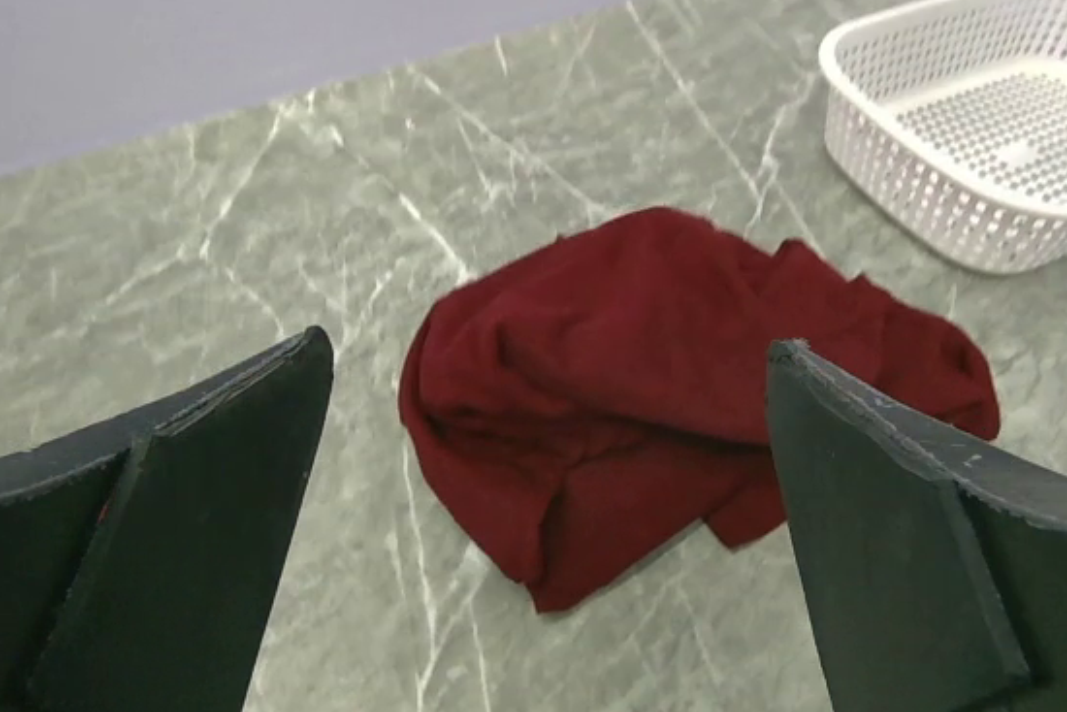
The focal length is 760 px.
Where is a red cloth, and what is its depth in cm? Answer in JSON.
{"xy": [584, 385], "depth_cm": 37.4}
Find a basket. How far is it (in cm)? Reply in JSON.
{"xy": [1015, 115], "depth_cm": 66.1}
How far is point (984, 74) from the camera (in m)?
0.694
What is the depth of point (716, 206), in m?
0.570
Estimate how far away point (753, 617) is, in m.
0.368
